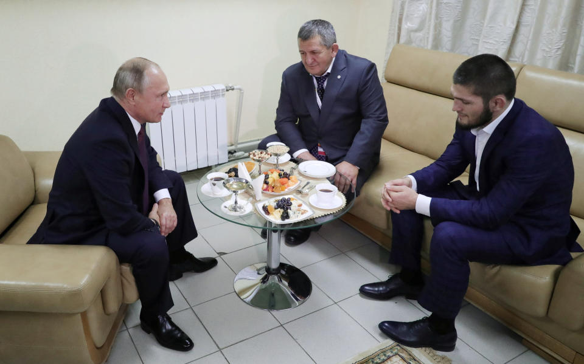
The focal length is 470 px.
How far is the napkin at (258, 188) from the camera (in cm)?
207.6
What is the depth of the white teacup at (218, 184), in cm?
220.3
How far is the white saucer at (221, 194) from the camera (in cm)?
218.8
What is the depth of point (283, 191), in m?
2.18
